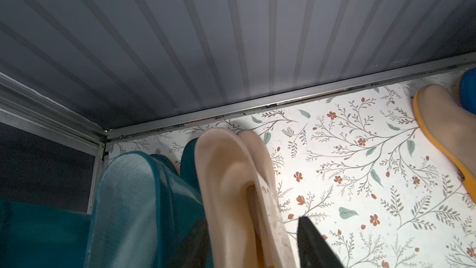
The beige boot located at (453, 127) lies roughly 43.6 cm from the fingertips.
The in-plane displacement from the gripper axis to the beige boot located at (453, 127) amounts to 35.6 cm right and 8.7 cm down.
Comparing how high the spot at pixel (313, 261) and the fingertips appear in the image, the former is lower.
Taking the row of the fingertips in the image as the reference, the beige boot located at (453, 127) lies above it.
